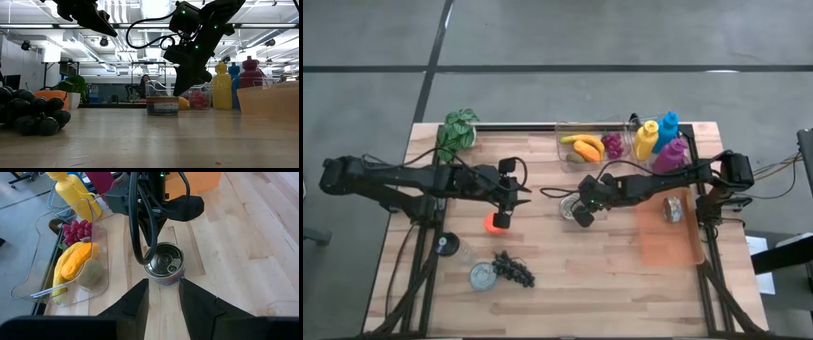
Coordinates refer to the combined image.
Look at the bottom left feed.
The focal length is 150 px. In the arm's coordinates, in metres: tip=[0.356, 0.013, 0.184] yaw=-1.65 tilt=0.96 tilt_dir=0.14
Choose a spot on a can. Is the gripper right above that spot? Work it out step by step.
Can: pixel (164, 263)
Going straight down, the gripper lands at: (189, 326)
Offset right in the picture ≈ -0.030 m
Offset up in the picture ≈ 0.108 m
Picture right, in the arm's axes = (cos(yaw), sin(yaw)) = (cos(-1.65), sin(-1.65)) = (-0.079, -0.997)
Picture up, in the arm's axes = (-sin(yaw), cos(yaw)) = (0.997, -0.079)
Move = offset right · picture right + offset up · picture up = -0.030 · (-0.079, -0.997) + 0.108 · (0.997, -0.079) = (0.110, 0.021) m
New position = tip + move = (0.356, 0.013) + (0.110, 0.021) = (0.466, 0.034) m
Distance to move = √(0.110² + 0.021²) = 0.112 m
Lined up (within 0.02 m)? 0.112 ≥ 0.02, so no
